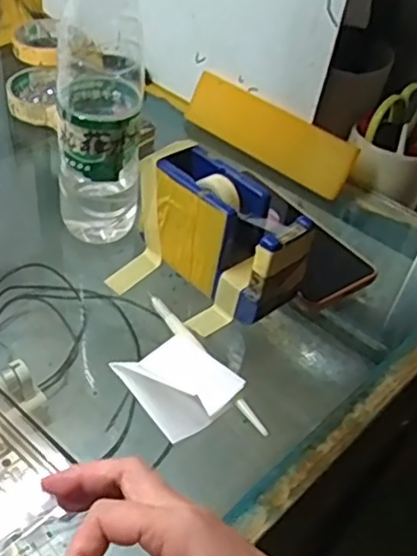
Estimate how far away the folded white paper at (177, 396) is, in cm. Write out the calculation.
Edges: (111, 363), (244, 387)
Actual size ≈ 8.9 cm
Size in the image = √((244 - 111)² + (387 - 363)²) = 135 px
Focal length ≈ 630 px
Distance from the camera = focal length × actual size / size in the image = 630 × 8.9 / 135 = 41.5 cm
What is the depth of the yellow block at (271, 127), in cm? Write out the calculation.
Edges: (192, 96), (348, 177)
Actual size ≈ 16.9 cm
Size in the image = √((348 - 192)² + (177 - 96)²) = 176 px
Distance from the camera = focal length × actual size / size in the image = 630 × 16.9 / 176 = 60.5 cm
